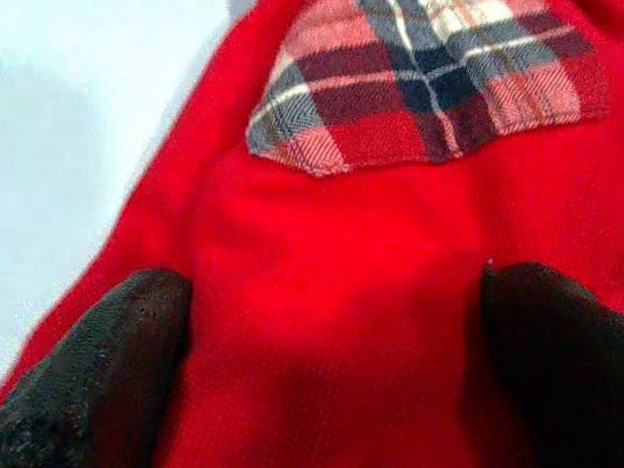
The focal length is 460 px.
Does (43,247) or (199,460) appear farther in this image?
(43,247)

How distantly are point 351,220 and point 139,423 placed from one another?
0.056m

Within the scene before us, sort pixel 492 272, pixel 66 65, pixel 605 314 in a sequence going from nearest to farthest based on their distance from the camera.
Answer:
1. pixel 605 314
2. pixel 492 272
3. pixel 66 65

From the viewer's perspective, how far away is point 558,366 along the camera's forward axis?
7.4 centimetres

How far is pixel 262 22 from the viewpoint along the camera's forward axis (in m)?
0.128

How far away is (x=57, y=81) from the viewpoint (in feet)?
0.476

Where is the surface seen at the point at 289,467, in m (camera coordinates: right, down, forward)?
(-0.004, 0.038, 0.074)

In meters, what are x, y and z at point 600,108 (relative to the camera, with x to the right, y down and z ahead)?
(0.068, -0.030, 0.110)

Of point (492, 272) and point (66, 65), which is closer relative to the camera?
point (492, 272)

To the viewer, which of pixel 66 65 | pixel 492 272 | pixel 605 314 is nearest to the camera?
pixel 605 314

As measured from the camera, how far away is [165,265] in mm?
103

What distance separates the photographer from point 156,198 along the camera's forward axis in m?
0.111

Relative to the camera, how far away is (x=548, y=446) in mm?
75

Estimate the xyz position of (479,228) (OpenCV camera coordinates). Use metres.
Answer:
(0.037, -0.001, 0.104)

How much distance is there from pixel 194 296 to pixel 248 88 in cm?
6.0

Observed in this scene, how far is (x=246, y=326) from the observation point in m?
0.086

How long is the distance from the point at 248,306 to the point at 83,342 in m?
0.030

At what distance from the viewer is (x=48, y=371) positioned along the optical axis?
0.201ft

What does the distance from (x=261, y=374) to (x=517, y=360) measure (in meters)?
0.047

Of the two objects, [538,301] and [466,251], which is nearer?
[538,301]

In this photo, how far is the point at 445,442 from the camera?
80mm

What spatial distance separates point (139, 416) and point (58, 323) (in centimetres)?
4.8

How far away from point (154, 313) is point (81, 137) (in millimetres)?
82
